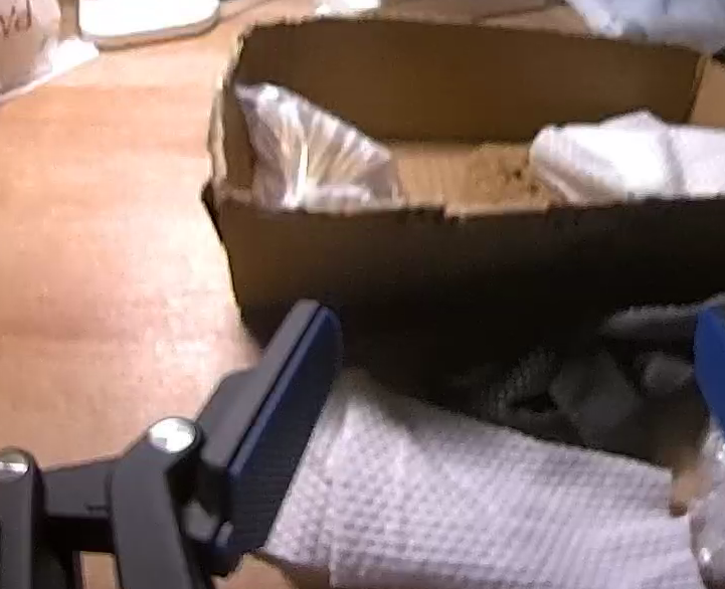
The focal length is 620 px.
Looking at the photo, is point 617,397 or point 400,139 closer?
point 617,397

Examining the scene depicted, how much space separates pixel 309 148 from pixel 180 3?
23.1 cm

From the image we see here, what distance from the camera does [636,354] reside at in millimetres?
203

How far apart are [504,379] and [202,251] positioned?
13.9 centimetres

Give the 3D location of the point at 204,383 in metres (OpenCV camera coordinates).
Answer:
(-0.060, 0.035, 0.226)

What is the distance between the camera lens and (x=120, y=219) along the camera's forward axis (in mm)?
273

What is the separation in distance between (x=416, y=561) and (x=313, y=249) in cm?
10.7

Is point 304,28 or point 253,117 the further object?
point 304,28

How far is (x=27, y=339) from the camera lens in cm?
22.7

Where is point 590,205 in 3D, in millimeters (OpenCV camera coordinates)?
(78, -29, 199)

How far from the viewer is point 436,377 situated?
0.234 m

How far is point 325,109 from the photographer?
12.00 inches

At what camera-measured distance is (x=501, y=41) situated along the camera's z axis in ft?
0.935

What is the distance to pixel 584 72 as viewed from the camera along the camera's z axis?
29.8cm

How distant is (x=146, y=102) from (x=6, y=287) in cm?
14.4

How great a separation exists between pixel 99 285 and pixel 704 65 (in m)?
0.333

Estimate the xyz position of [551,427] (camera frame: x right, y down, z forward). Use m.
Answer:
(0.064, 0.049, 0.208)

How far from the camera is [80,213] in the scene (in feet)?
0.893

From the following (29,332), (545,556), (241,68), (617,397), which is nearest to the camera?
(545,556)

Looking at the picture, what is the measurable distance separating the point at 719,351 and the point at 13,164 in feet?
1.061

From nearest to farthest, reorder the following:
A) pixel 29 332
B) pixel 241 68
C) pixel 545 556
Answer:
pixel 545 556 → pixel 29 332 → pixel 241 68

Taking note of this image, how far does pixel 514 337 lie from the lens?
24.7 cm

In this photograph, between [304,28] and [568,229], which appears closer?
[568,229]
